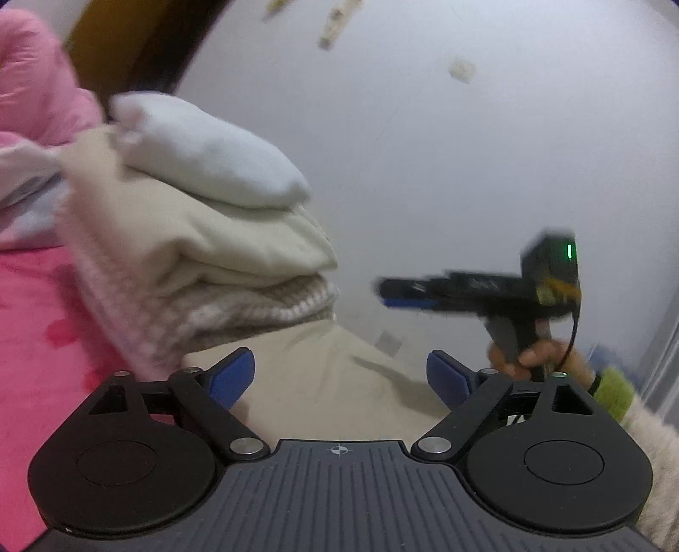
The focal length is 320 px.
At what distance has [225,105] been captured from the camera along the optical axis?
130.6 centimetres

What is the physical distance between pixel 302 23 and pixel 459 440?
1649 mm

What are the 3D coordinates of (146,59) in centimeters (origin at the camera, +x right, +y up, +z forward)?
(-147.2, 166.2, 163.5)

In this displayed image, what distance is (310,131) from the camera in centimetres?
118.4

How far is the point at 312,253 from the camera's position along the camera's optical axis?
0.317 metres

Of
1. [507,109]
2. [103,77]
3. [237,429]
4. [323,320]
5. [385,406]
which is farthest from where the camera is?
[103,77]

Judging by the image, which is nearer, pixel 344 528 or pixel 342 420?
pixel 344 528

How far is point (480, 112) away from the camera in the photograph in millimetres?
964

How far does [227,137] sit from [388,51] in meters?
1.171

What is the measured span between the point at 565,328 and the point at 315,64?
1.463m

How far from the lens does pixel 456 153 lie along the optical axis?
40.02 inches

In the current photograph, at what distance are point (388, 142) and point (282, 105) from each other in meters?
0.502

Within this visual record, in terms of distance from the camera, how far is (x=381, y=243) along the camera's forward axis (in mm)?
1143

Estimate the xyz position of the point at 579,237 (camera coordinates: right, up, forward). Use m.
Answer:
(0.862, 0.145, 0.899)

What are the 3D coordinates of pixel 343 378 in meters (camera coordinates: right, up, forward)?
(0.003, -0.081, 0.247)

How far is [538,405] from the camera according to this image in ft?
0.229

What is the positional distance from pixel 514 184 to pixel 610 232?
434 millimetres

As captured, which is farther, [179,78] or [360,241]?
[179,78]

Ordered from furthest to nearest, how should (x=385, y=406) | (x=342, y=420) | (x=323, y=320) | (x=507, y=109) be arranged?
(x=507, y=109)
(x=323, y=320)
(x=385, y=406)
(x=342, y=420)

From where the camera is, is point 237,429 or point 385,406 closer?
point 237,429

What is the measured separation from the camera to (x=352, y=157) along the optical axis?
1.142m

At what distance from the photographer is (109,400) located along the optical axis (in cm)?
7.2

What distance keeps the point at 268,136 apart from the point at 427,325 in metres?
1.007
